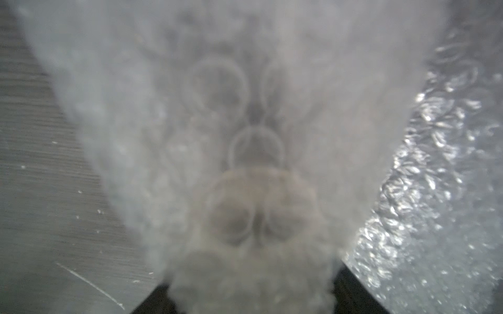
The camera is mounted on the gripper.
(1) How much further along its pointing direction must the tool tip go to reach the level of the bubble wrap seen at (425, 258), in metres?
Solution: 0.005 m.
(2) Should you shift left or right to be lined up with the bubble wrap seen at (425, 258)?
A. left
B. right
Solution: B
